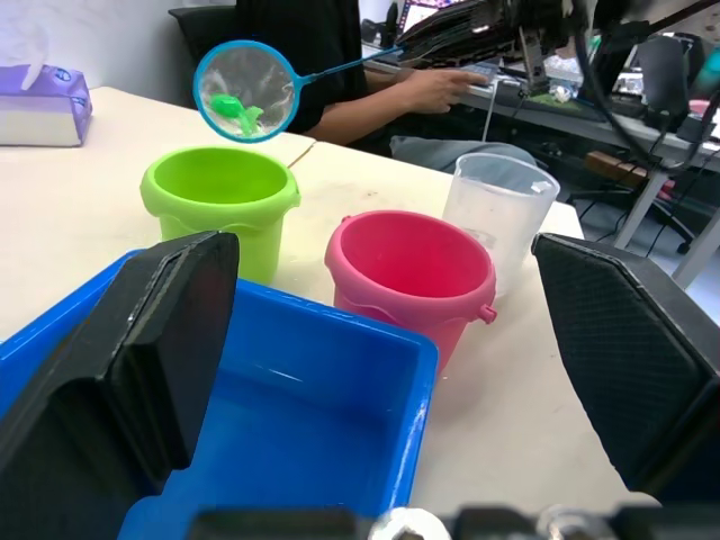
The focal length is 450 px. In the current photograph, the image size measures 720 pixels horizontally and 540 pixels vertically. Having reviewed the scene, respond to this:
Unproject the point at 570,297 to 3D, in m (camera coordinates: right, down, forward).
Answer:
(0.041, 0.005, 0.085)

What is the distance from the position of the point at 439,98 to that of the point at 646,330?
0.909 m

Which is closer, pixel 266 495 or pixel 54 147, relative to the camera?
pixel 266 495

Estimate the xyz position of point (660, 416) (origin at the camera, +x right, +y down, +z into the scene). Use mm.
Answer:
(43, 21, 62)

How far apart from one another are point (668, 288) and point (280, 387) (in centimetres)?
23.6

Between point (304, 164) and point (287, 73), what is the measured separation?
0.313 meters

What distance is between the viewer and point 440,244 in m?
0.329

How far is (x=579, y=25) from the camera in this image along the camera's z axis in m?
0.261

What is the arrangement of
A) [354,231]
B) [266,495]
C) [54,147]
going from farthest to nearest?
[54,147] → [354,231] → [266,495]

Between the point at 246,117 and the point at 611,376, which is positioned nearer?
the point at 611,376

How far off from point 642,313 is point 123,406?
0.242ft

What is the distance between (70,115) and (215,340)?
631 mm

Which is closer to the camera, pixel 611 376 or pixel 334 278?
pixel 611 376

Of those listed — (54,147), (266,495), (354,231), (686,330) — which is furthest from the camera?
(54,147)

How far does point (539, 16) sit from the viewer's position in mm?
260

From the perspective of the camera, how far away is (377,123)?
3.016 ft

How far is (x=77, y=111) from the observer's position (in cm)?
59.5

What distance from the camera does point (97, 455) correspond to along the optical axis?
5.9cm

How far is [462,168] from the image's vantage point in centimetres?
38.7

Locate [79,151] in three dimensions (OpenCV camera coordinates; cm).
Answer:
(-36.7, -15.6, 57.9)

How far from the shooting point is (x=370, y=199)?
1.839ft

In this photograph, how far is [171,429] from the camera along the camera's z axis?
0.066 meters

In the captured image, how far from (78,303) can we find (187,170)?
176mm
